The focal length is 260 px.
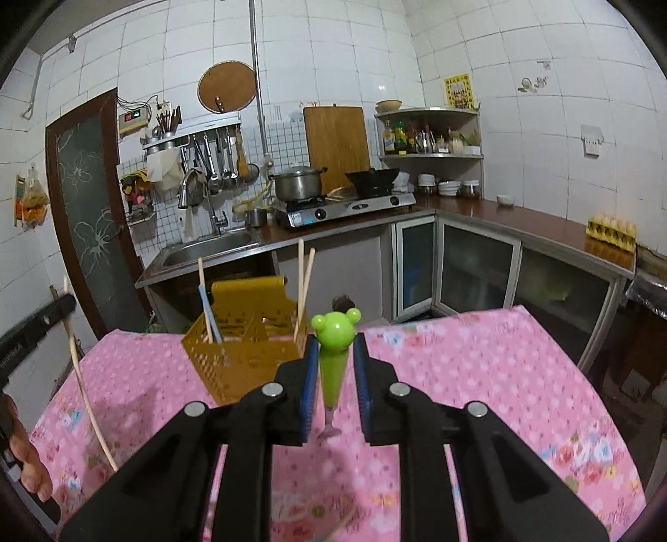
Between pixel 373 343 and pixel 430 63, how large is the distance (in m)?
2.20

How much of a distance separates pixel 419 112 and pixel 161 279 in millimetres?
1767

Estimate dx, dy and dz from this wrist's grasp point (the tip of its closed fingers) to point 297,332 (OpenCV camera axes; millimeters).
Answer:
(-40, 26, 141)

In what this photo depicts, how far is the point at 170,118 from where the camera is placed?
1.04 m

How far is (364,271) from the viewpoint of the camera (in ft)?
4.43

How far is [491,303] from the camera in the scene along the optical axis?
114.5 cm

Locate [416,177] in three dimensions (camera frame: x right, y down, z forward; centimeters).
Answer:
(63.0, -73.7, 179.8)

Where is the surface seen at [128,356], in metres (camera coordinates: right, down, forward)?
(-0.466, 0.186, 0.420)

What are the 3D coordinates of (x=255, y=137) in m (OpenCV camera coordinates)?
(-0.471, -0.812, 1.330)

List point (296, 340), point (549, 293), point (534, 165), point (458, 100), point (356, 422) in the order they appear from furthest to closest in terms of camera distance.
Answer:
1. point (458, 100)
2. point (534, 165)
3. point (549, 293)
4. point (356, 422)
5. point (296, 340)

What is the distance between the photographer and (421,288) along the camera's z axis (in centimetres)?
150.0

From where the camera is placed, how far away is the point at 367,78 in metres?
1.46

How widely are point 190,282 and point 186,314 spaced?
320 millimetres

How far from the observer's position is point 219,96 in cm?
113.7

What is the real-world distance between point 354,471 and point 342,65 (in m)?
2.03

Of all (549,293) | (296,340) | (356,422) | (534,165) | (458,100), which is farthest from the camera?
(458,100)

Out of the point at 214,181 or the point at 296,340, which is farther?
the point at 214,181

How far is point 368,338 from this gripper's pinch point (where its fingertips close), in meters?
0.32

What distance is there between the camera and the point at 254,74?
45.38 inches

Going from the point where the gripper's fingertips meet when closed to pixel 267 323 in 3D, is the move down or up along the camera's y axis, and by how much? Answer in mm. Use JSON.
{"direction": "down", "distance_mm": 31}

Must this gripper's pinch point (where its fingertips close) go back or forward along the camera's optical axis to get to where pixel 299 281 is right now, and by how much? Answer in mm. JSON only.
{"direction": "forward", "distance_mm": 172}

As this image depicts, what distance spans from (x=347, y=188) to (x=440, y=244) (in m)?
0.68

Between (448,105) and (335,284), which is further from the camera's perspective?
(448,105)

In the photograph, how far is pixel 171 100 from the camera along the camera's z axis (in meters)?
1.03

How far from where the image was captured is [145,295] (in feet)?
4.47

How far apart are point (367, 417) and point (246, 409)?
3.6 centimetres

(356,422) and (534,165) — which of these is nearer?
(356,422)
